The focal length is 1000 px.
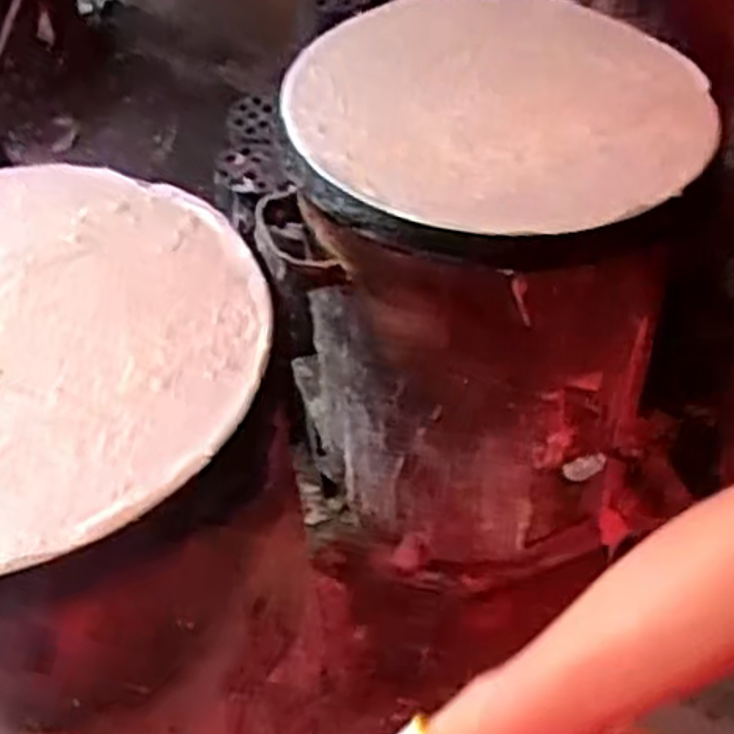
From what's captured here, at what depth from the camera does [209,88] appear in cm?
239.9

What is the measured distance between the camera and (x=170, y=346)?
0.712 meters

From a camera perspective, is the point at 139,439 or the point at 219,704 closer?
the point at 139,439

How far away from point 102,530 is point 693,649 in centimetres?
35.1

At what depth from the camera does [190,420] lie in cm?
66.4

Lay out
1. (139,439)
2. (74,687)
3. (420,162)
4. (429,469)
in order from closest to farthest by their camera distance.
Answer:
1. (139,439)
2. (74,687)
3. (420,162)
4. (429,469)

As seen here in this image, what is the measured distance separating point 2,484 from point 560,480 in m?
0.604

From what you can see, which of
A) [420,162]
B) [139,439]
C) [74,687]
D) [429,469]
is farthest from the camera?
[429,469]

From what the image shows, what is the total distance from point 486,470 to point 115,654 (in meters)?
0.429

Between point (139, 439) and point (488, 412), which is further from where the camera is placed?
point (488, 412)

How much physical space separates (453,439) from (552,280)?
0.751ft

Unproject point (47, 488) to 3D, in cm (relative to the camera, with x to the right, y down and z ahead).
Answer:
(-19.3, 7.4, 63.3)

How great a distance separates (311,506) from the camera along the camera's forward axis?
161.2 centimetres

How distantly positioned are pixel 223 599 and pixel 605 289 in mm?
419

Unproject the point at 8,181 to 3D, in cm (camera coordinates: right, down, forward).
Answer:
(-28.4, -14.8, 84.3)

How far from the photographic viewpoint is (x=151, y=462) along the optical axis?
2.109 feet

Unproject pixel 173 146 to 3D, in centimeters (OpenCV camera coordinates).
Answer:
(-44.5, -51.2, 242.1)

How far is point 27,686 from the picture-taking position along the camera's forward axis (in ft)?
2.380

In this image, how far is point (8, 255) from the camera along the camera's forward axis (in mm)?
775

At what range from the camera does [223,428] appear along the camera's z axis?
2.124 feet

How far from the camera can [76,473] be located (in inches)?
25.19

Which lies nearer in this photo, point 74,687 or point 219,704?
point 74,687

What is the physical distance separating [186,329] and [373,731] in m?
0.866
